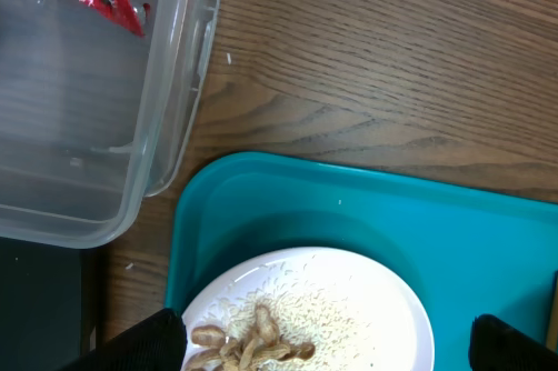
**Question:** Is advancing the gripper 30 centimeters too little to take its fingertips up to the teal tray located at (477,246)? Write 1 for yes and 0 for no.
**Answer:** 0

**Question:** Horizontally in the image, is the plate located at (329,279) on the left or the right of the teal tray located at (477,246)?
**Answer:** left

